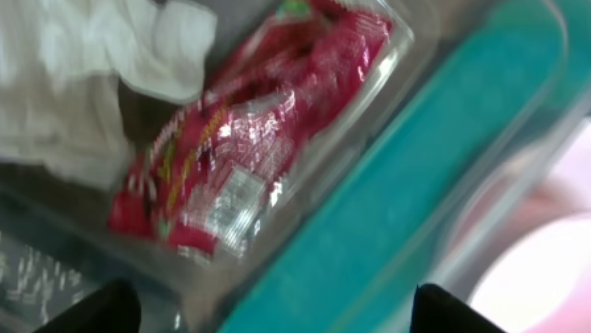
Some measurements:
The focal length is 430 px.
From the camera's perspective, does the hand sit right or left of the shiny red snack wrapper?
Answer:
right
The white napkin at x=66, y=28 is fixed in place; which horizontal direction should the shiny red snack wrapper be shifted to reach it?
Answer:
left
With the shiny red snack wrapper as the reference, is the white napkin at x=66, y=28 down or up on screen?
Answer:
up
